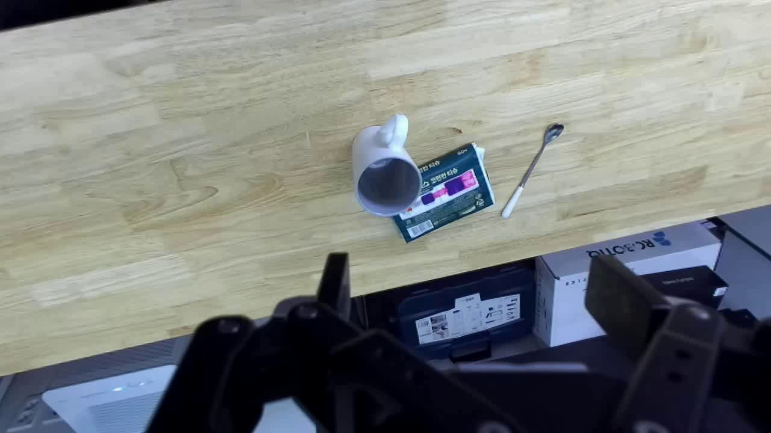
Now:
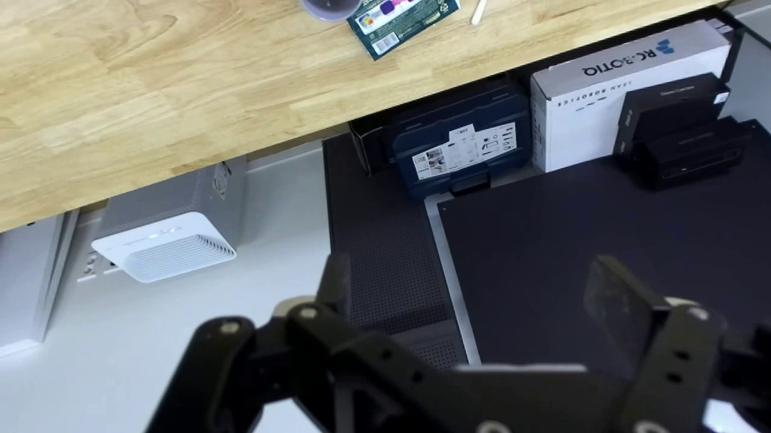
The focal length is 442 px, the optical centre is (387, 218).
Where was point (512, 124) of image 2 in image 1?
[517, 295]
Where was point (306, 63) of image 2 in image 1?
[337, 238]
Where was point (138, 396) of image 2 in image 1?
out of view
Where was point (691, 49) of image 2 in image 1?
[686, 243]
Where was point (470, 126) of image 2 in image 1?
[476, 295]
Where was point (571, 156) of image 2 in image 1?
[576, 332]
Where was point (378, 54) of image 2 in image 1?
[411, 237]
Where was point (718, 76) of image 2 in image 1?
[711, 268]
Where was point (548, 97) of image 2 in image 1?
[556, 276]
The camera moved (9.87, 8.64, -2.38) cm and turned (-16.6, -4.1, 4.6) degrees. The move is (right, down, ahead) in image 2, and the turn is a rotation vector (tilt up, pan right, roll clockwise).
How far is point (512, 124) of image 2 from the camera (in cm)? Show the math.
Same point in image 1: (517, 295)
Lens distortion: small
Corrected for the turn = (517, 295) rotated by (16.6, 4.1, -4.6) degrees = (552, 154)
Shift in x = 552 − 512 = 40 px
Pixels from centre = 552 − 387 = 165 px
Depth = (focal length × move right − pixels from centre × move ahead) ÷ shift = (442 × 9.87 − 165 × (-2.38)) ÷ 40 = (4362.54 − (-392.7)) ÷ 40 = 4755.24 ÷ 40 = 118.9 cm
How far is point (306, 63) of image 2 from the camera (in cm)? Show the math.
Same point in image 1: (337, 238)
Lens distortion: small
Corrected for the turn = (337, 238) rotated by (16.6, 4.1, -4.6) degrees = (365, 111)
Shift in x = 365 − 306 = 59 px
Pixels from centre = 365 − 387 = -22 px
Depth = (focal length × move right − pixels from centre × move ahead) ÷ shift = (442 × 9.87 − (-22) × (-2.38)) ÷ 59 = (4362.54 − 52.36) ÷ 59 = 4310.18 ÷ 59 = 73.1 cm
